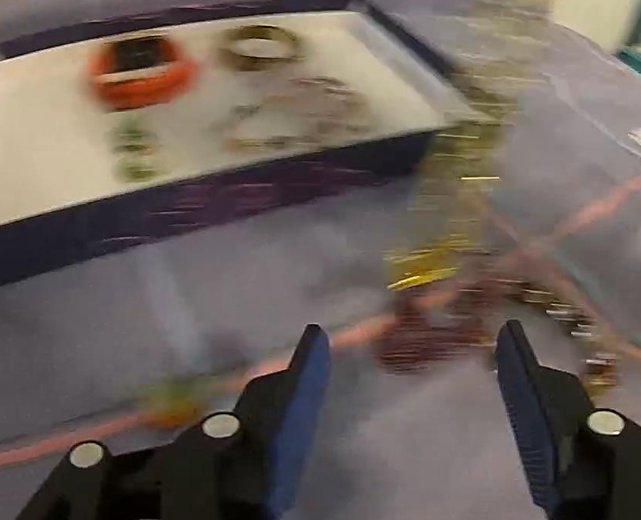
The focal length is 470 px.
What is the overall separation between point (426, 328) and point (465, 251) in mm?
50

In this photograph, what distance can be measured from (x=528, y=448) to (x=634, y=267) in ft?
0.610

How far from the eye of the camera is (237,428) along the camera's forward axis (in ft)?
0.261

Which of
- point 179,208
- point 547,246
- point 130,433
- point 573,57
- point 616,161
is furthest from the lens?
point 573,57

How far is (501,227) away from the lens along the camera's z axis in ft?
0.737

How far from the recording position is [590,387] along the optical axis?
16.2cm

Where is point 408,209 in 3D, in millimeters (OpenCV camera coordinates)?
(43, -25, 226)

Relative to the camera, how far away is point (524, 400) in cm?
8.8

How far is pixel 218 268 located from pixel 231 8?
0.712ft

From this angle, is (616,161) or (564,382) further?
(616,161)

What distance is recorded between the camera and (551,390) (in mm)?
82

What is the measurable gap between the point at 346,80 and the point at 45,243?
8.63 inches

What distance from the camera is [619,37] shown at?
71.3 centimetres

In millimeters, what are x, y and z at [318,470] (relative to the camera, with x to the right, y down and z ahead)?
(-3, 68, 141)

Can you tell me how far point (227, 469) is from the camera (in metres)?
0.073

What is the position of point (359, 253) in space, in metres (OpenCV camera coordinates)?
(0.017, -0.003, 0.204)

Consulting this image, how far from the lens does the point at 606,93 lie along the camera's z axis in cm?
35.8

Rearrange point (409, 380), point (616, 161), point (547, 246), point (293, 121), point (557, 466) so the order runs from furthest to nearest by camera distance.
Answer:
point (616, 161)
point (293, 121)
point (547, 246)
point (409, 380)
point (557, 466)

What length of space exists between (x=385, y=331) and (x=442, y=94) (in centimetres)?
18.4

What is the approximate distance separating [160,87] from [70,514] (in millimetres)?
240

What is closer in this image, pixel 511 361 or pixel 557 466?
pixel 557 466

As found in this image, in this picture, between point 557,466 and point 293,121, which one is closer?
point 557,466

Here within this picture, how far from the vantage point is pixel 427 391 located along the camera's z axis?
0.163 metres
